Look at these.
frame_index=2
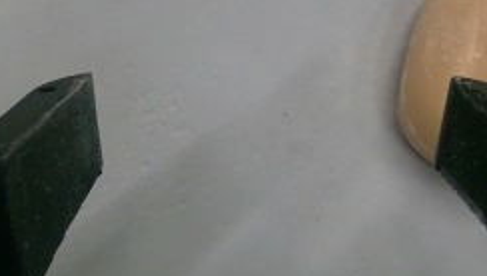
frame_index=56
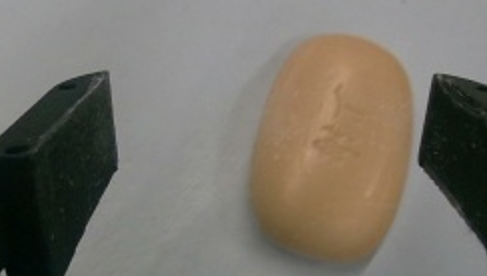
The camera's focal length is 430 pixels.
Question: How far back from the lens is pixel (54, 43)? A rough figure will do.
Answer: Roughly 8 in.

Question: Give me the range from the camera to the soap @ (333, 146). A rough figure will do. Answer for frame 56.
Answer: Maybe 6 in.

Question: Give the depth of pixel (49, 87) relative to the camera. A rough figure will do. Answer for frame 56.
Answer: Roughly 8 in from the viewpoint.

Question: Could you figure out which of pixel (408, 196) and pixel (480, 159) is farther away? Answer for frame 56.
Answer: Pixel (408, 196) is farther.

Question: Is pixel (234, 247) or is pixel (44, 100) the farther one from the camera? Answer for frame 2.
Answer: Pixel (234, 247), I'd say.

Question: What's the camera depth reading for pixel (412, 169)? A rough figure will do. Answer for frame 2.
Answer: Pixel (412, 169) sits about 6 in away.

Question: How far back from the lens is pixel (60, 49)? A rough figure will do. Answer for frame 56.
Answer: It's about 8 in away.

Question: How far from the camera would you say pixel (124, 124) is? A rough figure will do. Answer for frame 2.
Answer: It's roughly 6 in from the lens.

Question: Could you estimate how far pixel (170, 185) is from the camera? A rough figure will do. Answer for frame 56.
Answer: 7 in.

